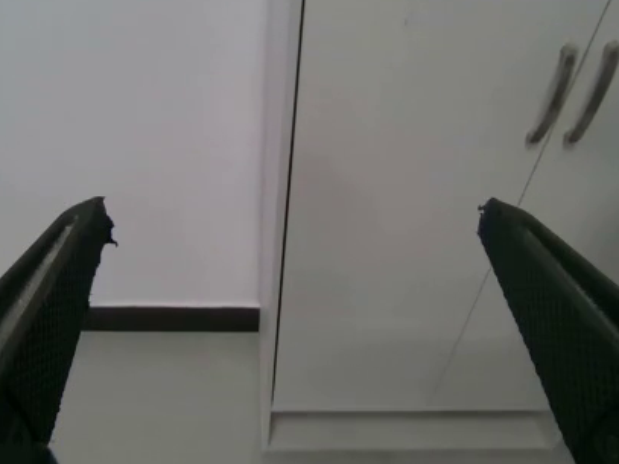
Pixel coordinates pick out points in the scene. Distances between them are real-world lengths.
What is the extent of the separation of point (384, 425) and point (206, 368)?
0.896ft

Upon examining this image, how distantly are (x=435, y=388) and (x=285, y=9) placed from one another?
1.584 ft

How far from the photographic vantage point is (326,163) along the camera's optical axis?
0.380 metres

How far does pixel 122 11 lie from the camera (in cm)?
49.4

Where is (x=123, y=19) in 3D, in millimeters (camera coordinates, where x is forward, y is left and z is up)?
(499, 195, 223)

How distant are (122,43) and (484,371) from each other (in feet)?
1.819

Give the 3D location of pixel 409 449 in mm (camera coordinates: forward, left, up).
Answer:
(721, -140, -309)

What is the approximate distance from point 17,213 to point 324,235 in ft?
1.449

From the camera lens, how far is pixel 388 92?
1.154 feet

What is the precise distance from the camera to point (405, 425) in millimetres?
731

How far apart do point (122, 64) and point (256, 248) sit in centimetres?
30.2

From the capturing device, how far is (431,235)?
44.6 cm

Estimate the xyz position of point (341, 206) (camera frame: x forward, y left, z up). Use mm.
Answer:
(409, -24, 21)

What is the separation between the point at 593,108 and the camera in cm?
37.9

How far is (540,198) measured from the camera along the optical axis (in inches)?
17.11

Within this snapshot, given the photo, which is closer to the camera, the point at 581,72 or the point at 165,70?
the point at 581,72

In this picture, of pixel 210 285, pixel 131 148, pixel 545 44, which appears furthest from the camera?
pixel 210 285

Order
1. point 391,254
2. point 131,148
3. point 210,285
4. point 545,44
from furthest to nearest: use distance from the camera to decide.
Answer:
1. point 210,285
2. point 131,148
3. point 391,254
4. point 545,44

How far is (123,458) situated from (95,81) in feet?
1.592

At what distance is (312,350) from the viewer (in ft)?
1.760

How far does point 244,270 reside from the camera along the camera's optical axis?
729mm

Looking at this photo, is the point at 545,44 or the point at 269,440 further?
the point at 269,440
